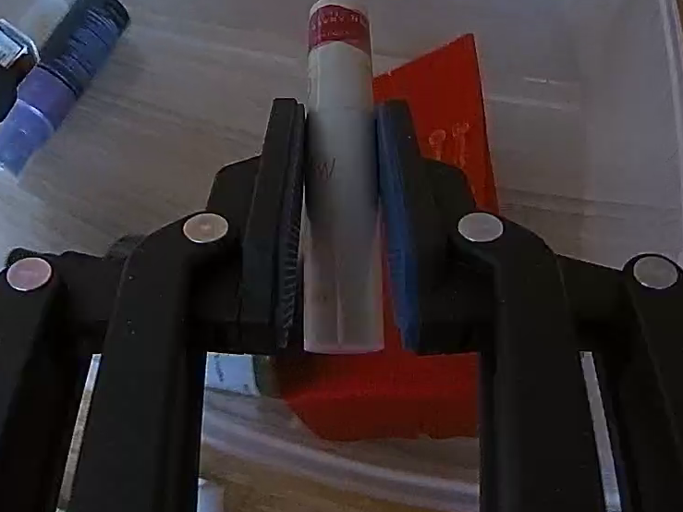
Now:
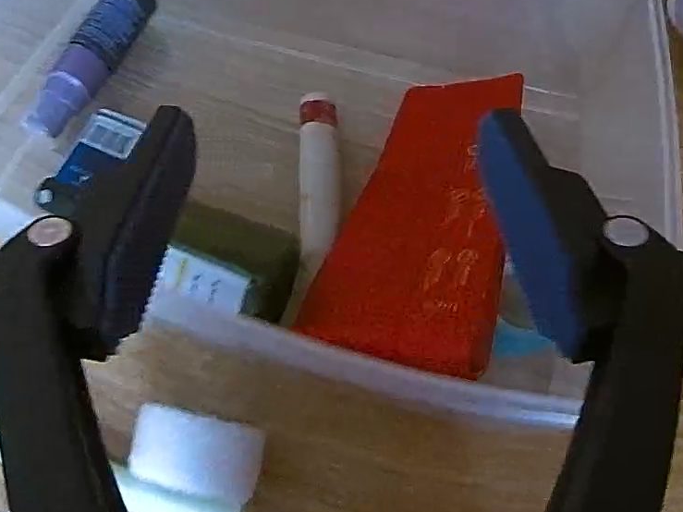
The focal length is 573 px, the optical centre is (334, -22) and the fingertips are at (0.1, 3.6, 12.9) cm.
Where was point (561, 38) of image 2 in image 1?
[558, 18]
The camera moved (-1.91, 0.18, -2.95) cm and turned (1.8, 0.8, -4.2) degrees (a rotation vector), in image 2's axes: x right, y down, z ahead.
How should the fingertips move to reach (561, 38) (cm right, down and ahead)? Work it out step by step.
In image 1: (558, 18)
Lens distortion: too large to triangulate
Depth by eye ≈ 22.3 cm
Right of the camera ≈ 9.4 cm
Down from the camera ≈ 2.5 cm
Offset = (right, down, depth) − fingertips = (9.4, 2.5, 22.3) − (0.1, 3.6, 12.9) = (9.3, -1.1, 9.4) cm
Between the fingers? no
